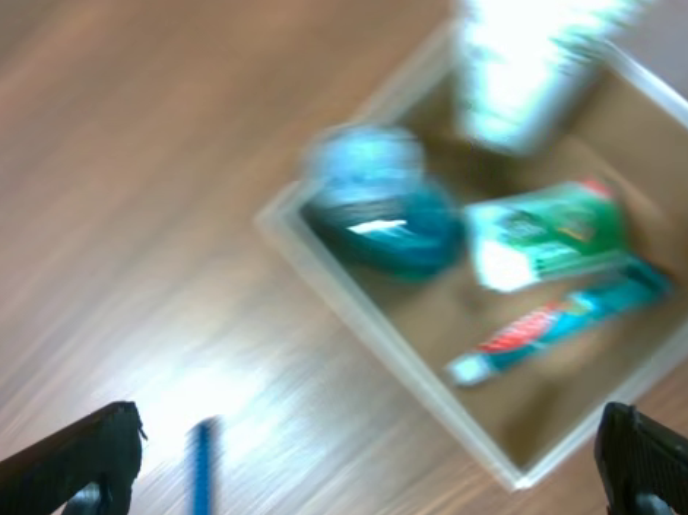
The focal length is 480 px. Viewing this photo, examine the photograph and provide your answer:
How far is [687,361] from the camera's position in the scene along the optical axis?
0.963 ft

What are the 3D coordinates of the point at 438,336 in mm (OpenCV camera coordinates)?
(68, 56, 333)

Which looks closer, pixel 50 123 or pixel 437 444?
pixel 437 444

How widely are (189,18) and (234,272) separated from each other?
0.23 metres

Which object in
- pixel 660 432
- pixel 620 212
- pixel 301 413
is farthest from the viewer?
pixel 301 413

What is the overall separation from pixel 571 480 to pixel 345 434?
0.15 meters

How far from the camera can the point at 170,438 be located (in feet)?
1.22

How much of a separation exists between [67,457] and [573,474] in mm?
317

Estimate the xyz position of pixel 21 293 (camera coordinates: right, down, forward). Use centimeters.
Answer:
(-27.9, 3.2, 42.4)

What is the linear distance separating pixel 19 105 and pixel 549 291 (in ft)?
1.60

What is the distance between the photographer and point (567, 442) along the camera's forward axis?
22.0 centimetres

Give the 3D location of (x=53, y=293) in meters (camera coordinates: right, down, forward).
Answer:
(-0.247, 0.031, 0.416)

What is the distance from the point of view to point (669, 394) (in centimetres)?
29.3

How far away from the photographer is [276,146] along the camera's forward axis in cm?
38.4

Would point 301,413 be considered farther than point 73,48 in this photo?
No

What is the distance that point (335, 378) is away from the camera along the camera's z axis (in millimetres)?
347

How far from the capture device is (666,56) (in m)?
0.32

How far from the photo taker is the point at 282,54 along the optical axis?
1.291ft

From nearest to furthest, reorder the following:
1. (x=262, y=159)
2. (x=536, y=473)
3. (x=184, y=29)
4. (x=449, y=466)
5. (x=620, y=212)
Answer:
(x=536, y=473) → (x=620, y=212) → (x=449, y=466) → (x=262, y=159) → (x=184, y=29)

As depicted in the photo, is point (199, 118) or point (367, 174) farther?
point (199, 118)

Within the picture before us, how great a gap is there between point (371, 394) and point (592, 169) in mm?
223

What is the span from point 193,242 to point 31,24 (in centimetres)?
27.4

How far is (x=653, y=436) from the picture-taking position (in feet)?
0.24
